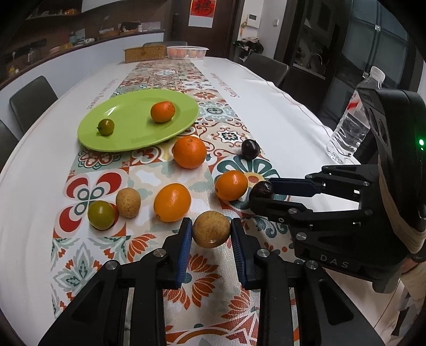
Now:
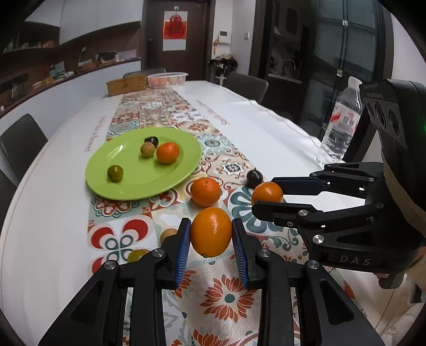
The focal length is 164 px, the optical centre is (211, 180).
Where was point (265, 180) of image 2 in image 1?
[263, 155]
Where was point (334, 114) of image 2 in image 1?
[351, 101]
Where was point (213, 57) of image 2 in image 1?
[239, 39]
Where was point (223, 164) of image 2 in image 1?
[220, 131]
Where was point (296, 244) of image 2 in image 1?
[283, 233]
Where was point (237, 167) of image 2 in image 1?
[234, 136]
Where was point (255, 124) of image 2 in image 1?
[267, 102]
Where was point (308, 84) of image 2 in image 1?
[332, 82]
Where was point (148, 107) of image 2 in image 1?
[160, 74]
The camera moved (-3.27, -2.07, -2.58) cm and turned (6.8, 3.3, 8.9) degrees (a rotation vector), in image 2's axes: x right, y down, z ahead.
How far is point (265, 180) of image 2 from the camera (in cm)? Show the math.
In image 1: (263, 155)
Lens distortion: small
Without the rotation = (263, 155) rotated by (-6.8, -3.3, -8.9) degrees = (249, 168)
Parallax in x = 249 - 265 = -16 px
Pixels from centre = 249 - 211 = 38 px
Depth = (focal length · move right - pixels from centre · move ahead) / parallax = (164 · (-3.27) - 38 · (-2.58)) / (-16) = (-536.28 - (-98.04)) / (-16) = -438.24 / (-16) = 27.4 cm
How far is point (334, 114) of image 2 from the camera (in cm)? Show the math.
In image 1: (351, 101)
Lens distortion: too large to triangulate
Depth ≈ 24.7 cm
